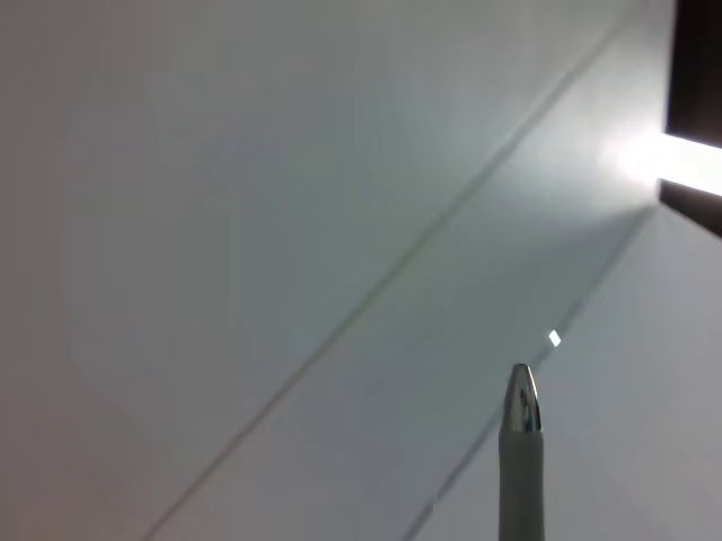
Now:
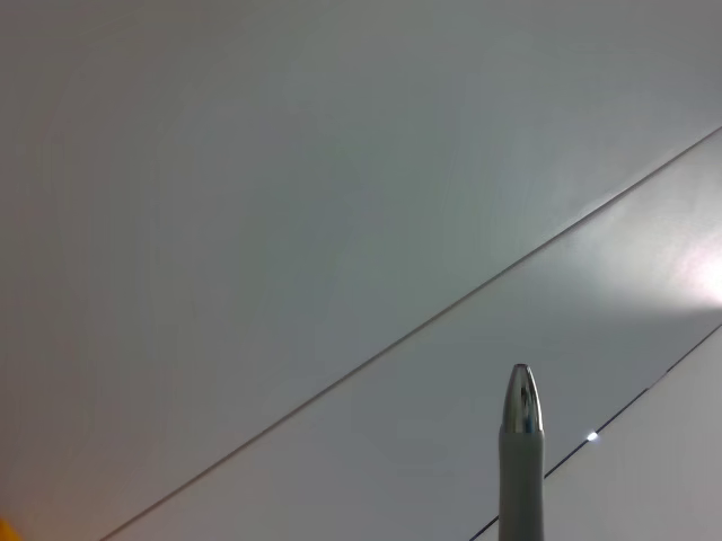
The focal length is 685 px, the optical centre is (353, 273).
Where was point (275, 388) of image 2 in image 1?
[221, 405]
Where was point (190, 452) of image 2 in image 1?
[147, 489]
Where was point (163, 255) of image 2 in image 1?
[71, 316]
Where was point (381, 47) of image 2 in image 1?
[255, 51]
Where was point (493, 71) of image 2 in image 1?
[376, 45]
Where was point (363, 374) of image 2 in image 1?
[306, 366]
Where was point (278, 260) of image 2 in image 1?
[195, 287]
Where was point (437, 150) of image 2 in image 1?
[335, 137]
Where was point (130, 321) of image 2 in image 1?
[52, 389]
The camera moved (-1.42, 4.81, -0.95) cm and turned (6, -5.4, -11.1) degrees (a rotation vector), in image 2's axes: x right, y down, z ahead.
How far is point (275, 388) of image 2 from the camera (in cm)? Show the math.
In image 1: (221, 405)
Lens distortion: small
With the camera's turn undone = (221, 405) rotated by (-6, 5.4, 11.1) degrees = (254, 456)
Shift in y = 456 - 388 = 68 px
Pixels from centre = 456 - 273 = 183 px
Depth = (focal length * move down - pixels from centre * move ahead) / shift = (685 * 4.81 - 183 * (-0.95)) / 68 = (3294.85 - (-173.85)) / 68 = 3468.7 / 68 = 51.0 cm
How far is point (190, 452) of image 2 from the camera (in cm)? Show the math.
In image 1: (147, 489)
Lens distortion: small
With the camera's turn undone = (147, 489) rotated by (-6, 5.4, 11.1) degrees = (165, 525)
Shift in y = 525 - 452 = 73 px
Pixels from centre = 525 - 273 = 252 px
Depth = (focal length * move down - pixels from centre * move ahead) / shift = (685 * 4.81 - 252 * (-0.95)) / 73 = (3294.85 - (-239.4)) / 73 = 3534.25 / 73 = 48.4 cm
